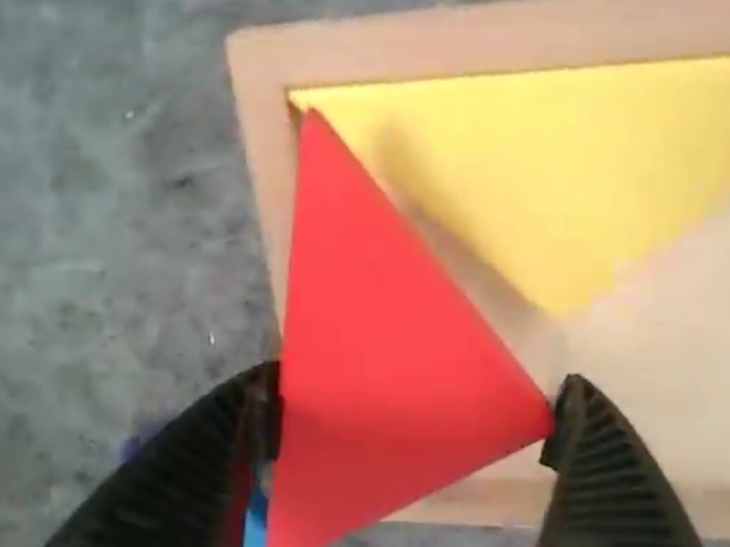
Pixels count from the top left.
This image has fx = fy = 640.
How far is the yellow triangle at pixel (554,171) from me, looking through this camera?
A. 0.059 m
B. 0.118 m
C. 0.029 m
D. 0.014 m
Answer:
B
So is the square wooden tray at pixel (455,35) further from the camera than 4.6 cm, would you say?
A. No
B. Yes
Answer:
B
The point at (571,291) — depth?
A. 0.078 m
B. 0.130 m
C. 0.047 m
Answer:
B
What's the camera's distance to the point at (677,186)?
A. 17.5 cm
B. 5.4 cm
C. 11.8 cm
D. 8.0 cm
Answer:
C
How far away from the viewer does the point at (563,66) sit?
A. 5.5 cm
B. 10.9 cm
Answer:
B
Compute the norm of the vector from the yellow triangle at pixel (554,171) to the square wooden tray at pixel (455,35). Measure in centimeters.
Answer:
3.0 cm
